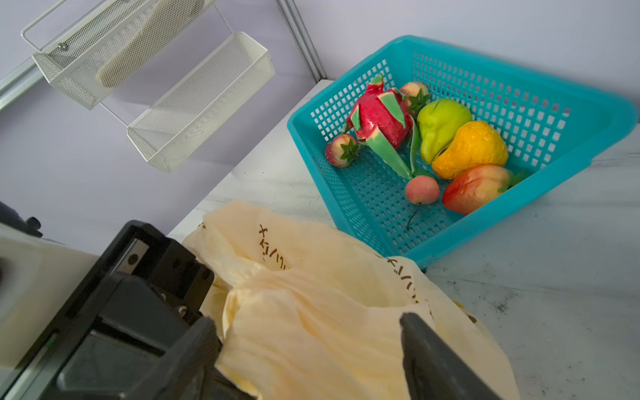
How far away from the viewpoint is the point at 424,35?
43.2 cm

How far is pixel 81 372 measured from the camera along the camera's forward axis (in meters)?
0.10

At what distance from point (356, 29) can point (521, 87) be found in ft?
1.21

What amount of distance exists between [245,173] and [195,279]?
490 mm

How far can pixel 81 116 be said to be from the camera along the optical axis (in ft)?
1.59

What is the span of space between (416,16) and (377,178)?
26.6 centimetres

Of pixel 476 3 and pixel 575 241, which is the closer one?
pixel 575 241

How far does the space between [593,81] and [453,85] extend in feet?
0.49

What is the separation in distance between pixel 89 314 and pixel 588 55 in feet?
1.68

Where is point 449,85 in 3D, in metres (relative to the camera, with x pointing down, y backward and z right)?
(-0.165, -0.388, 0.198)

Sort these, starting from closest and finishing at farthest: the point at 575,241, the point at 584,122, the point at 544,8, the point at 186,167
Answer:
the point at 584,122 → the point at 575,241 → the point at 544,8 → the point at 186,167

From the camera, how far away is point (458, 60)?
0.35 meters

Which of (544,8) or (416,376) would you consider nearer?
(416,376)

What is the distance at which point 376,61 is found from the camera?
1.493ft

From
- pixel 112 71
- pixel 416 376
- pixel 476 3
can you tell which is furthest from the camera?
pixel 112 71

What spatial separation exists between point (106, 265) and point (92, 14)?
559 millimetres

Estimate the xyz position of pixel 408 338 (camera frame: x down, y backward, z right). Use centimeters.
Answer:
(4.2, -8.6, 2.9)

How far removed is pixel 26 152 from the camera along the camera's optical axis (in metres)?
0.46

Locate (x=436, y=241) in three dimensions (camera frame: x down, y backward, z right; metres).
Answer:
(0.033, -0.226, 0.100)

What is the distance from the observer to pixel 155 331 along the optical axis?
0.12 metres

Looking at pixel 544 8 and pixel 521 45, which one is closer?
pixel 544 8

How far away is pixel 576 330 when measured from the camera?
0.24m

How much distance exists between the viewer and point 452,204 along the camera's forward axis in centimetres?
32.1
